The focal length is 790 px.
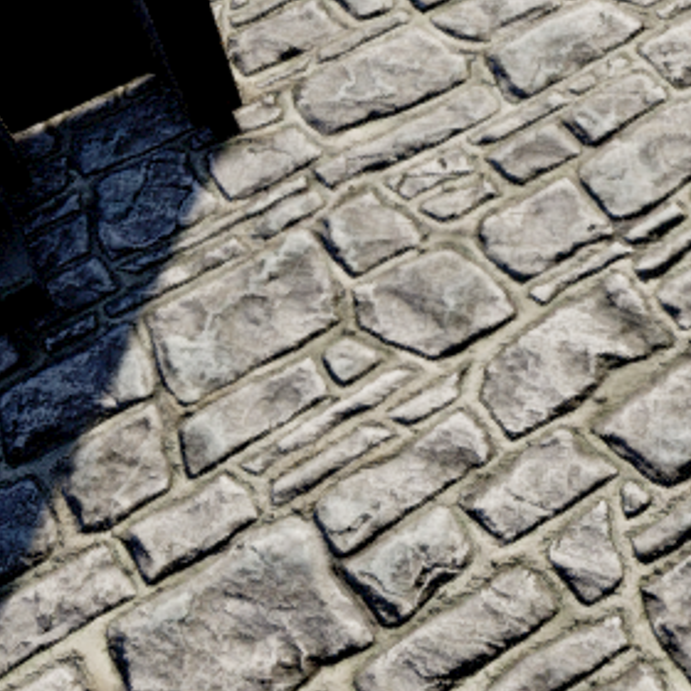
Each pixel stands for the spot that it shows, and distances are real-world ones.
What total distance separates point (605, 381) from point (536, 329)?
0.35 metres

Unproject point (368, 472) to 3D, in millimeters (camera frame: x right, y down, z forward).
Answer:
(94, 484, 3061)

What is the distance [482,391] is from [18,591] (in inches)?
75.5

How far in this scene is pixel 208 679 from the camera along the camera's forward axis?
9.09ft

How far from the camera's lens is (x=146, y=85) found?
4356mm

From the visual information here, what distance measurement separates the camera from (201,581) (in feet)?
9.66

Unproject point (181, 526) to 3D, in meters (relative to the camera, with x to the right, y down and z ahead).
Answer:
(-0.62, 0.69, 3.06)

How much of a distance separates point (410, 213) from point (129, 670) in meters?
2.21

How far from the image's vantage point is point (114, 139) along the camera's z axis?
4170 mm

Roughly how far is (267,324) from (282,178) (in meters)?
0.84

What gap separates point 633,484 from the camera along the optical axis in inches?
114

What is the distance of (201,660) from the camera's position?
281cm

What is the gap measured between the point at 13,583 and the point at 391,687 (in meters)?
1.46

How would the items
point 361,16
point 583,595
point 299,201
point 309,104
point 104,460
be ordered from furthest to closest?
1. point 361,16
2. point 309,104
3. point 299,201
4. point 104,460
5. point 583,595

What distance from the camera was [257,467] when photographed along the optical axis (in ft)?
10.3

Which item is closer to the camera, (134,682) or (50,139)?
(134,682)

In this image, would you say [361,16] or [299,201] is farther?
[361,16]

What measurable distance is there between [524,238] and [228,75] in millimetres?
1718

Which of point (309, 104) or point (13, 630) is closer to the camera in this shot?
point (13, 630)

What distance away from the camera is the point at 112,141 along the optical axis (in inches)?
164

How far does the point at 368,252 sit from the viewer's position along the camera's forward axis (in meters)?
3.58

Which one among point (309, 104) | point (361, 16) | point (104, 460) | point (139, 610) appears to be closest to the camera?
point (139, 610)

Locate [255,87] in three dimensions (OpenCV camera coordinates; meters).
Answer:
(-0.48, -1.40, 4.23)
